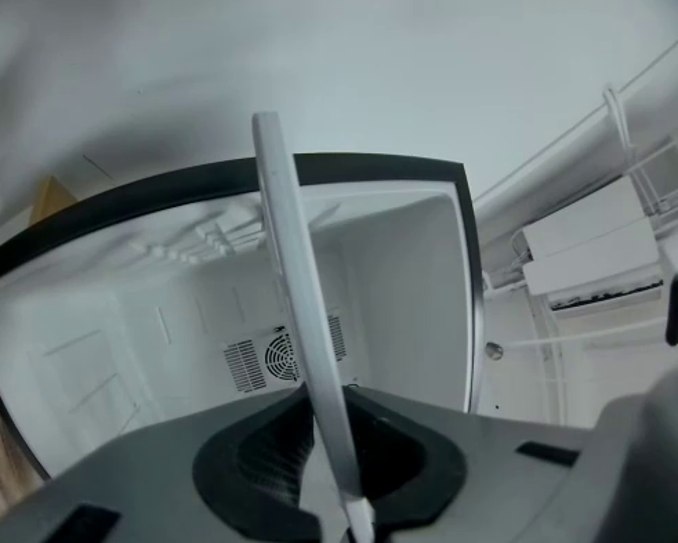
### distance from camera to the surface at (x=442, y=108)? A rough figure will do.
0.37 m

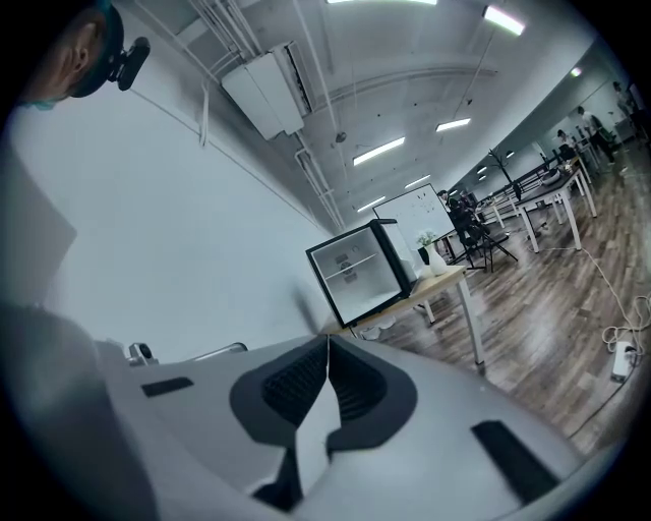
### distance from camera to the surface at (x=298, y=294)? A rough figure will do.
1.04 m

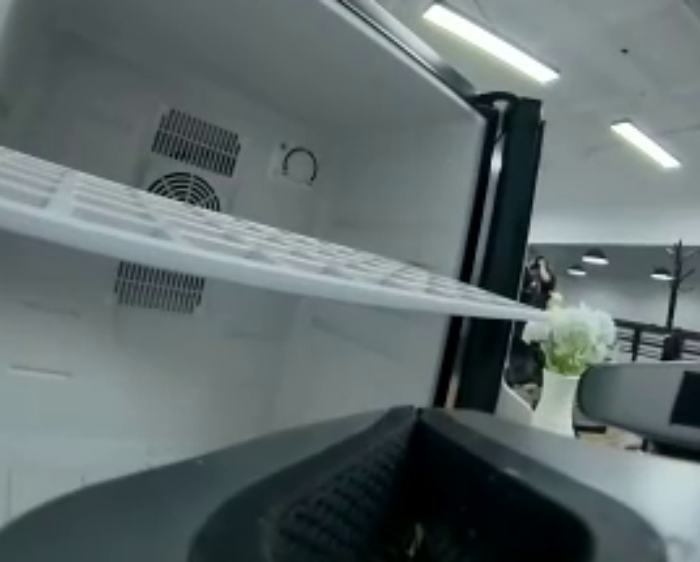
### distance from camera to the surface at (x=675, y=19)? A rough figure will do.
2.10 m

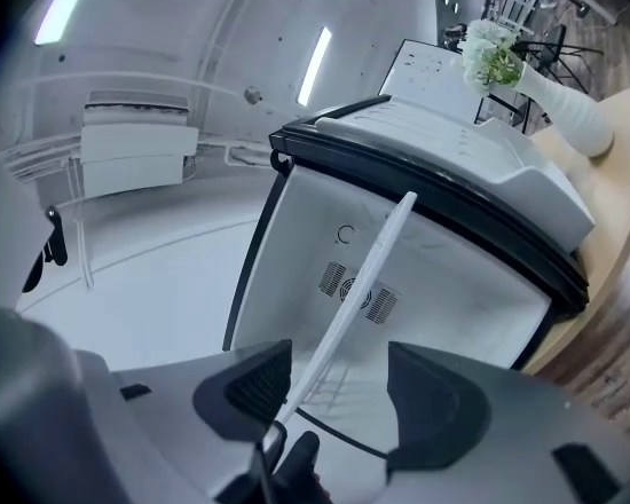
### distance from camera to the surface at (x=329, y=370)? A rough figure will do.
0.35 m

